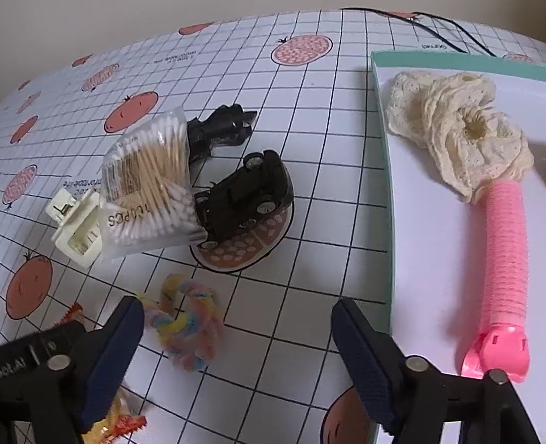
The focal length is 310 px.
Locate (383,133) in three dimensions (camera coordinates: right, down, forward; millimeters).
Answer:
(71, -54, 181)

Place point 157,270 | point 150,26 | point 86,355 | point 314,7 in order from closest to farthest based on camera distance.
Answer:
point 86,355, point 157,270, point 314,7, point 150,26

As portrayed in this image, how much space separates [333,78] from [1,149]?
1.885 ft

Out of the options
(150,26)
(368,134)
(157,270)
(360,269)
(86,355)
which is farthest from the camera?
(150,26)

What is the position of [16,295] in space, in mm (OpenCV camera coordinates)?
(-235, 71, 209)

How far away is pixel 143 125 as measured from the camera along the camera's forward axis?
0.186 meters

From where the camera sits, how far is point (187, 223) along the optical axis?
0.579ft

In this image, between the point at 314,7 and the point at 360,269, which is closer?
the point at 360,269

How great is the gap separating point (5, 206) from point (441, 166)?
460 mm

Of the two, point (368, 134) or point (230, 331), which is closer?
point (230, 331)

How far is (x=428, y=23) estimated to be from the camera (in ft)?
0.947

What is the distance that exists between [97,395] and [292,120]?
8.97 inches

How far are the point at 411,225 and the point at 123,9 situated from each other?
63.3 centimetres

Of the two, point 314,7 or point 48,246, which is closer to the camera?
point 48,246

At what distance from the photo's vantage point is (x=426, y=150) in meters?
0.192

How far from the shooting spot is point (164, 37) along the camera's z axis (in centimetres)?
41.7

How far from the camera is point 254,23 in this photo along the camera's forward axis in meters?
0.362

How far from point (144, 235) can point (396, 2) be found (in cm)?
46.5

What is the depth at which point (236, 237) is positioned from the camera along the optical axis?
0.194m

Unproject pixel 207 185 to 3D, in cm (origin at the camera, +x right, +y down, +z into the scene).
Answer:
(-4.7, -2.7, 22.2)

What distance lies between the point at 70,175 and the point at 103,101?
0.447ft

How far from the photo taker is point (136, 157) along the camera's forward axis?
0.598ft

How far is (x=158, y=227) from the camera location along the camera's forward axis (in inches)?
7.05
